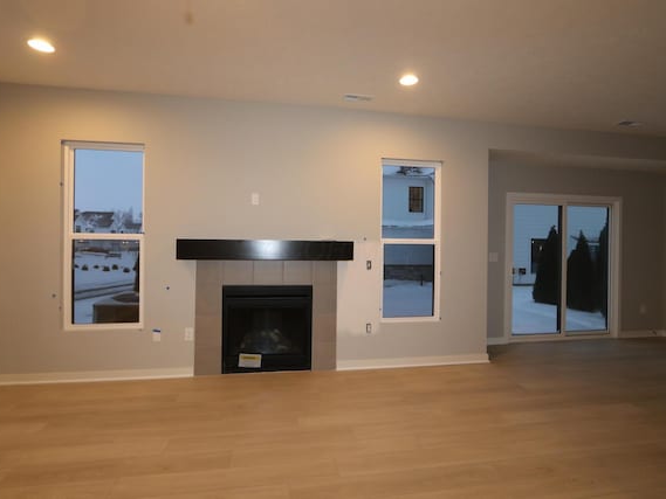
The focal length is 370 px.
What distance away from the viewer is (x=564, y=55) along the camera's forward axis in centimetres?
266

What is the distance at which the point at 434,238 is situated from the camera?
4.11m

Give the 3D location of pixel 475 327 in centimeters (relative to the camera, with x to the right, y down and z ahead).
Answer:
(159, 87, 413)

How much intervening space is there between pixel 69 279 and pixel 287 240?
204 cm

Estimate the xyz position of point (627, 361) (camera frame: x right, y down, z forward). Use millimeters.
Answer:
(3341, 1273, 4186)

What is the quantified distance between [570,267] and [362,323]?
3433 mm

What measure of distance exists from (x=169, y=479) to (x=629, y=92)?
4558 mm

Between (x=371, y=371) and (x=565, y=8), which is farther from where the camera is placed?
(x=371, y=371)

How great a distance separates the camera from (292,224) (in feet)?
12.3

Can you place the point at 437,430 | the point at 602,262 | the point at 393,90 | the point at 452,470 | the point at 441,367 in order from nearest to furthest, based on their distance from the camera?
the point at 452,470
the point at 437,430
the point at 393,90
the point at 441,367
the point at 602,262

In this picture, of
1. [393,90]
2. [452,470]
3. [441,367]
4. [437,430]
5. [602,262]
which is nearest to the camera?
[452,470]

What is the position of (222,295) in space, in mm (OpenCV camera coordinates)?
(-1070, 445, 3660)

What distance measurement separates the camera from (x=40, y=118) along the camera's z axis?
11.1 ft

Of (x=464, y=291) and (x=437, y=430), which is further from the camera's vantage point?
(x=464, y=291)

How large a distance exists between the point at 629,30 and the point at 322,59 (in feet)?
6.57

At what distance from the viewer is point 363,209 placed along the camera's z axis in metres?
3.89

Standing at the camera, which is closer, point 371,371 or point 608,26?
point 608,26

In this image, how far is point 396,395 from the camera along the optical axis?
318cm

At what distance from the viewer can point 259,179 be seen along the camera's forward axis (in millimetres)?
3708

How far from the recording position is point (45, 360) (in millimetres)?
3415

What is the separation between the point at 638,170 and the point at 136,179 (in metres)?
6.40

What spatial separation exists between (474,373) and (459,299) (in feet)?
2.54

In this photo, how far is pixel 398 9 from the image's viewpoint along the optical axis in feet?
7.17
